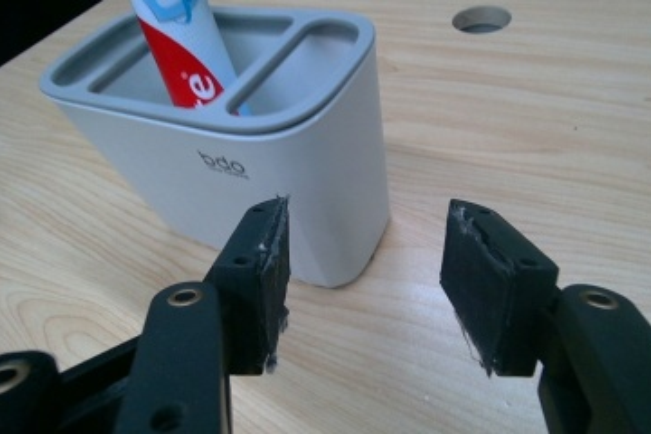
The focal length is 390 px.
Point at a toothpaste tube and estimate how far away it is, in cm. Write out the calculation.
Location: (178, 22)
Endpoints: (155, 58), (219, 32)
Span in pixels = √((219 - 155)² + (58 - 32)²) = 69 px
Physical span ≈ 2.9 cm
Depth = focal length × physical span / span in pixels = 390 × 2.9 / 69 = 16.4 cm
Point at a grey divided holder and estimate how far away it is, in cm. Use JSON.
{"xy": [207, 160], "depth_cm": 14.6}
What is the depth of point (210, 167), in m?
0.150
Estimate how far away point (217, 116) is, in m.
0.128
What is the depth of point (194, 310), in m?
0.065
